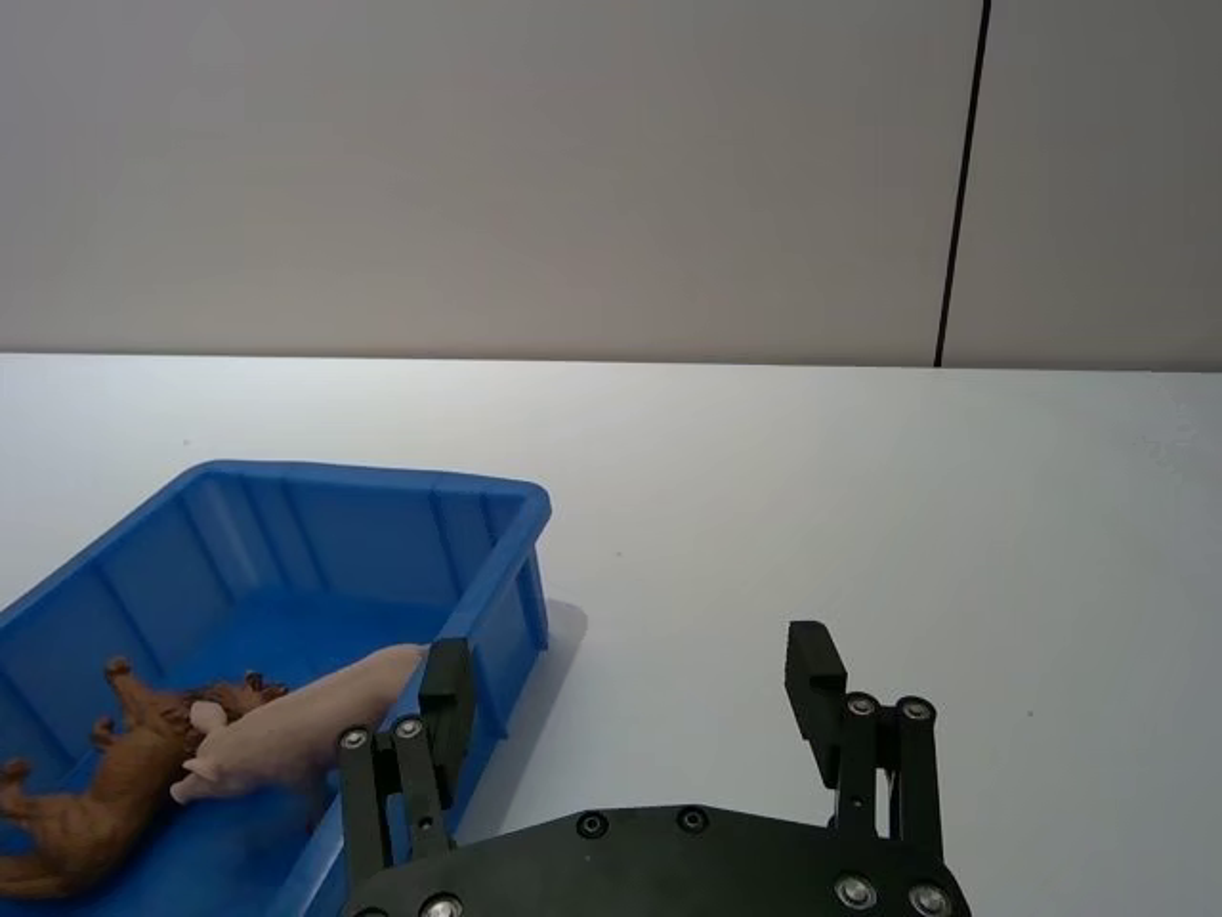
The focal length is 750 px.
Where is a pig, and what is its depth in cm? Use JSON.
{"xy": [281, 744], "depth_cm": 23.9}
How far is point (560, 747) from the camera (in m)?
0.284
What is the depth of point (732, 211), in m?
0.484
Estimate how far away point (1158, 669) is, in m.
0.288
